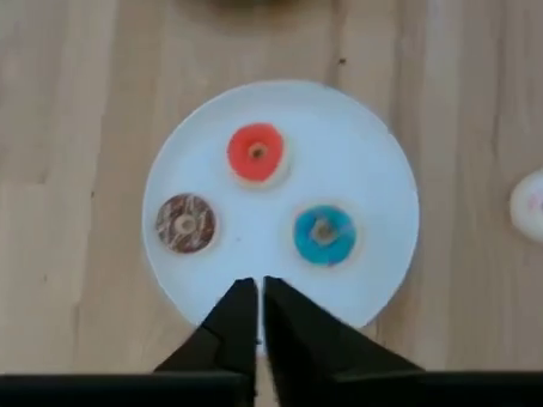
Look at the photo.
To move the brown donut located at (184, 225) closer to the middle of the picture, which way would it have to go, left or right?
right
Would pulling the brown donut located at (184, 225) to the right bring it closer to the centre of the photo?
yes
